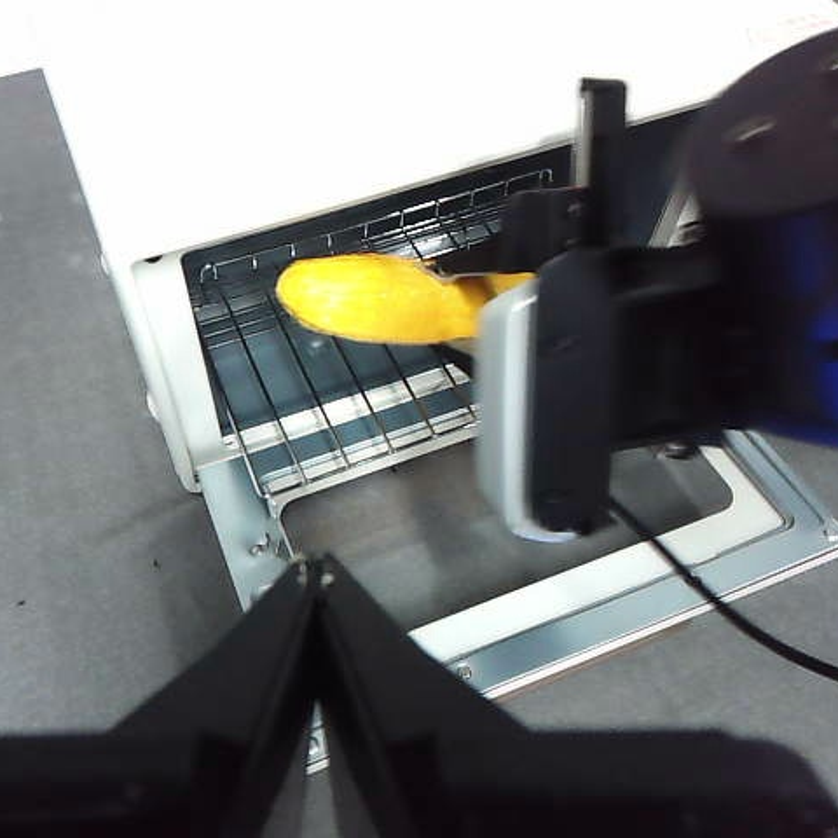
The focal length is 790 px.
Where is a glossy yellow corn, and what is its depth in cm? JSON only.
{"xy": [374, 297], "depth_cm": 32.4}
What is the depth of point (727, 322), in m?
0.17
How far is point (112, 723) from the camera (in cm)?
39.2
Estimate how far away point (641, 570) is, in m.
0.38
